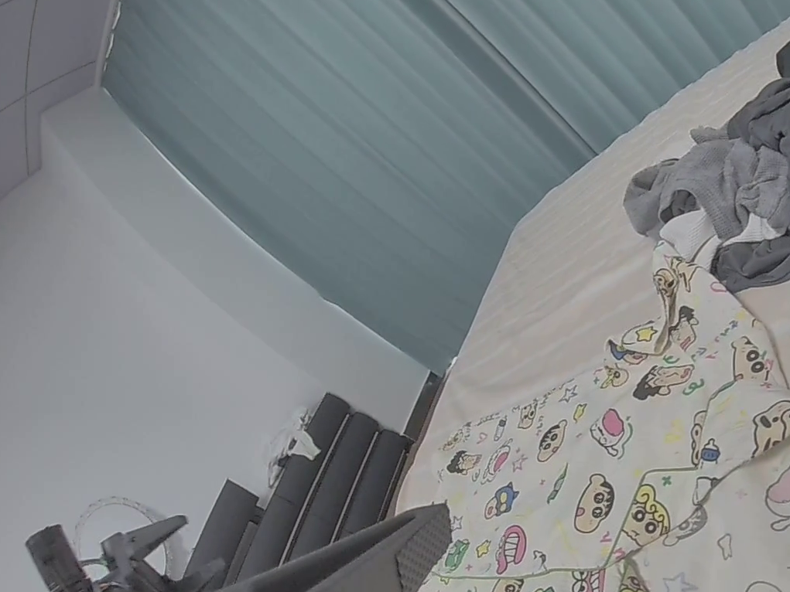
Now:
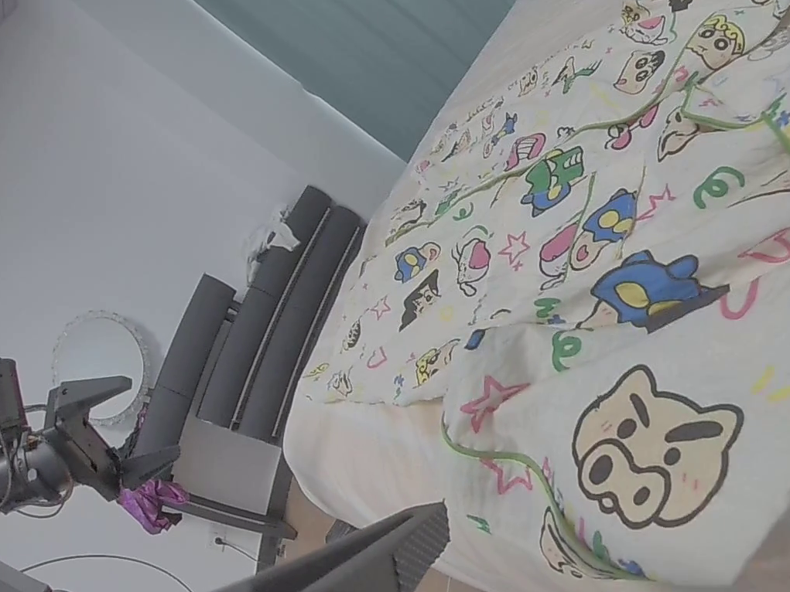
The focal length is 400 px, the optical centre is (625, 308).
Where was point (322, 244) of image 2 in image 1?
[341, 451]
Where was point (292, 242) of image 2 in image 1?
[313, 451]
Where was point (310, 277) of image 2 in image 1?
[331, 486]
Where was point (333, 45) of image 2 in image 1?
[348, 260]
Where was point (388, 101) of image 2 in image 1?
[401, 311]
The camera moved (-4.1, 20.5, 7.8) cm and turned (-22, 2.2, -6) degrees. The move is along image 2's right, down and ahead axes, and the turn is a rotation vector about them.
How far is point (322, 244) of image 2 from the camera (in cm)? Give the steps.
Same point in image 1: (341, 451)
Lens distortion: too large to triangulate
Depth by eye ≈ 165.9 cm
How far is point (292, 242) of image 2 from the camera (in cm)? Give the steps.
Same point in image 1: (313, 451)
Lens distortion: too large to triangulate
Depth by eye ≈ 152.1 cm
